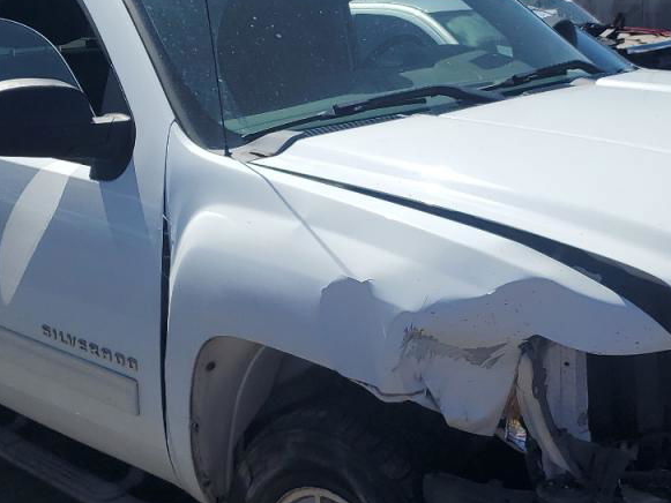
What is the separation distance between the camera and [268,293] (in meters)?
2.88

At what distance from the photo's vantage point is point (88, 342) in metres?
3.47

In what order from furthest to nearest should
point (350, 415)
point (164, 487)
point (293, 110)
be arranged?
point (164, 487)
point (293, 110)
point (350, 415)

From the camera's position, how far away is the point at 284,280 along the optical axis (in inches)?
112

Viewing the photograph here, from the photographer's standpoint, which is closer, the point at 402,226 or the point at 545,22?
the point at 402,226

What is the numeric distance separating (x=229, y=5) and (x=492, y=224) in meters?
1.38

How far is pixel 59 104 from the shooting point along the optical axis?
3.23m

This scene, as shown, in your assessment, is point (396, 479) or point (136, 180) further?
point (136, 180)

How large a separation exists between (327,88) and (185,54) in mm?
408

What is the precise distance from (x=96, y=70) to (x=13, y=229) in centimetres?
55

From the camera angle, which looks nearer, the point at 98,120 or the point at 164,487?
the point at 98,120

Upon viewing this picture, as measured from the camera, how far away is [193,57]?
3476mm

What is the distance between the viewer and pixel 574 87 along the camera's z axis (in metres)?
3.95

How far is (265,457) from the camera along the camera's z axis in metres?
3.06

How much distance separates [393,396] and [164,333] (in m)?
0.81

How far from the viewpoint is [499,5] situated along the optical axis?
4.47 m

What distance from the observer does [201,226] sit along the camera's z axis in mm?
3105

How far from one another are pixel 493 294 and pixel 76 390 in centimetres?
155

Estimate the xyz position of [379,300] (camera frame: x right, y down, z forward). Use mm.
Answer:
(91, 102, 2638)

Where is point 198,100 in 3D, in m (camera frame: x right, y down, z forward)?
(-0.36, -0.40, 3.37)

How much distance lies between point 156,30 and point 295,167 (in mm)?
715

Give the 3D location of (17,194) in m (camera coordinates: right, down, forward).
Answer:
(-0.91, -0.16, 3.69)

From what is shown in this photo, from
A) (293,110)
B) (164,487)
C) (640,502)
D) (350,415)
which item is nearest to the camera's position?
(640,502)
